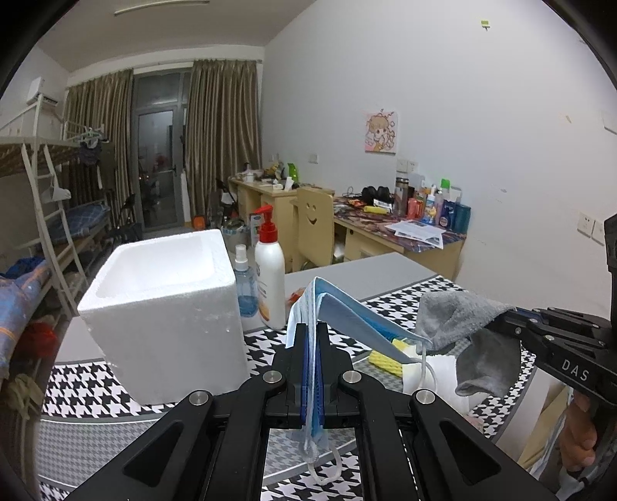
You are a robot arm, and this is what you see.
The distance between the camera and the point at <274, 102> comes out to 8.9 ft.
Looking at the point at <176, 328> and the point at <148, 238>, the camera sits closer to the point at <176, 328>.
Looking at the point at <381, 337> and the point at <213, 212>, what sits nearer the lens is the point at <381, 337>.
